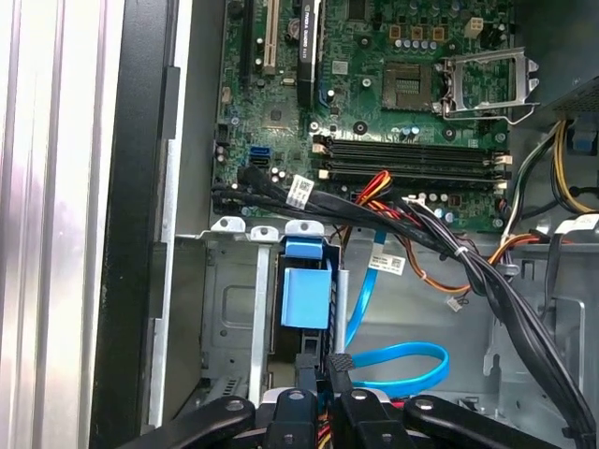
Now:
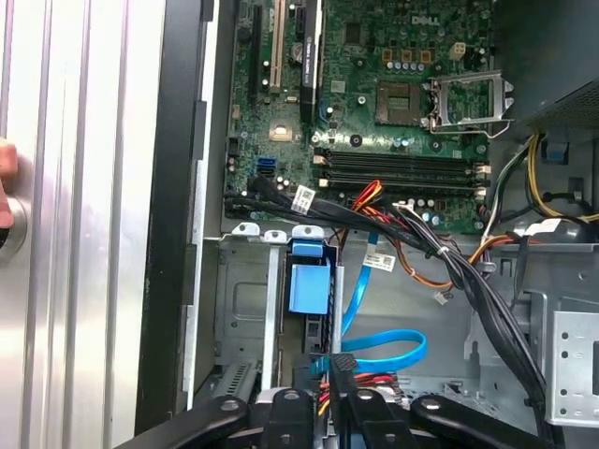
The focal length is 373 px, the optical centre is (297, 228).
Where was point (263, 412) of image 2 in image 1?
on the gripper
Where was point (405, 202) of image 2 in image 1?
[416, 196]
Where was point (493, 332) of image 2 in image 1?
[523, 345]
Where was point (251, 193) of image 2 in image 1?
[242, 186]
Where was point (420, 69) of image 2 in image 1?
[432, 48]
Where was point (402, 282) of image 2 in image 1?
[412, 287]
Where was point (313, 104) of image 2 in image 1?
[311, 82]
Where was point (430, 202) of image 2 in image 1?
[443, 196]
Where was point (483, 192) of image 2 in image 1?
[503, 185]
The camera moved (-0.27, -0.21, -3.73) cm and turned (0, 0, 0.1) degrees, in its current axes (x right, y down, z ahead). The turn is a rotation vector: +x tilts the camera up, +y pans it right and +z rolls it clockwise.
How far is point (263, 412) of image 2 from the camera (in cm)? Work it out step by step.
Match in image 1: it moves with the camera, so can't triangulate
Estimated depth ≈ 10.9 cm
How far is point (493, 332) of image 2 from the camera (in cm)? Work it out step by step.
Match in image 1: (523, 345)
Lens distortion: small
Without the rotation = (523, 345) rotated by (0, 0, -0.1) degrees = (523, 345)
Disparity in x = 523 − 493 = 30 px
Pixels from centre = 523 − 297 = 226 px
Depth = (focal length × move right − pixels from centre × move ahead) ÷ disparity = (373 × (-0.27) − 226 × (-3.73)) ÷ 30 = (-100.71 − (-842.98)) ÷ 30 = 742.27 ÷ 30 = 24.7 cm
